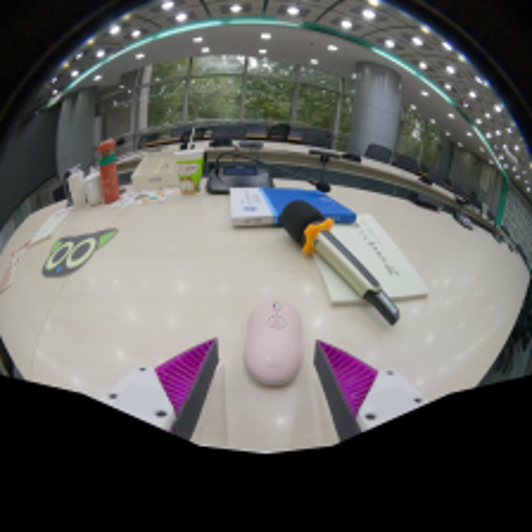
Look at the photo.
> Does the mouse @ (274,345) measure wider than 2 cm across?
yes
> Quick one: depth of the mouse @ (274,345) (centimeters)?
around 18.9 cm
